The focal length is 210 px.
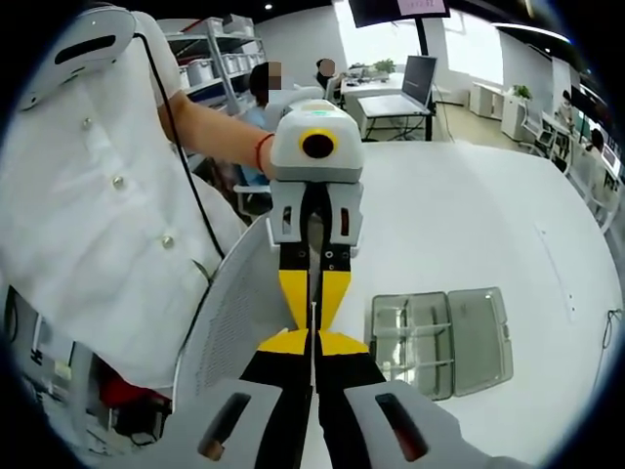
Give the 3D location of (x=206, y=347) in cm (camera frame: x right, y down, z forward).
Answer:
(-12.5, 12.7, 19.5)

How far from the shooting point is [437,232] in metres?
0.375

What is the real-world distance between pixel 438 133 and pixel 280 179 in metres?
3.012

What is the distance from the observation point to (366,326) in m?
0.293

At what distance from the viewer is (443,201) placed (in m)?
0.425

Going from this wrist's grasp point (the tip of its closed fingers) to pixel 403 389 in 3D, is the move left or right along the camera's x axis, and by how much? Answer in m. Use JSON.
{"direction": "right", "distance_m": 0.026}

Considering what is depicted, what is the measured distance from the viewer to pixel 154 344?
14.3 centimetres

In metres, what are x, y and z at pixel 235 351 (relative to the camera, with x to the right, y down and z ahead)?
(-0.103, 0.148, 0.231)

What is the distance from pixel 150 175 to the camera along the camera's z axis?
16.6cm

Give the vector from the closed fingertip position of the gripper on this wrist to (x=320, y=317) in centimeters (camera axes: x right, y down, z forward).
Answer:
(0.1, -0.7, 1.2)

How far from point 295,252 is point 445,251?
0.330m

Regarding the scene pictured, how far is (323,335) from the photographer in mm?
102

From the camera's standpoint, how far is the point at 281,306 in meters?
0.295

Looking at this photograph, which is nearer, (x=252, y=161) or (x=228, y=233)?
(x=252, y=161)

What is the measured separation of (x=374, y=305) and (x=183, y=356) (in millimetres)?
255

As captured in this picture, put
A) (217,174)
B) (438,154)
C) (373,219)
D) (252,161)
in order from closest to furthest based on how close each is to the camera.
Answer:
(252,161) → (373,219) → (438,154) → (217,174)

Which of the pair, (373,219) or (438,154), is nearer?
(373,219)

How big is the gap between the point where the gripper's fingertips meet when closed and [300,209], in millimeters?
96

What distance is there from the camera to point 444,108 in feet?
9.730

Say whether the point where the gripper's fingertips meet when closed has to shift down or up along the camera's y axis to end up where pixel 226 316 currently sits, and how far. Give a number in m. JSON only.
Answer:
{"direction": "down", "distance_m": 0.036}

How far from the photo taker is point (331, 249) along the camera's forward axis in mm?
155

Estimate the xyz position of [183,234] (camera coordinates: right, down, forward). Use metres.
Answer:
(-0.142, -0.005, 0.194)

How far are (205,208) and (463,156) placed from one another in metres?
0.763

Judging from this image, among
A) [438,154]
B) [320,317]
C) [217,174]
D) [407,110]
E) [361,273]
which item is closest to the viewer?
[320,317]

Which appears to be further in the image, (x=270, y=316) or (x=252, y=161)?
(x=270, y=316)

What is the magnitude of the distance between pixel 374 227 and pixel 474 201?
0.288 m
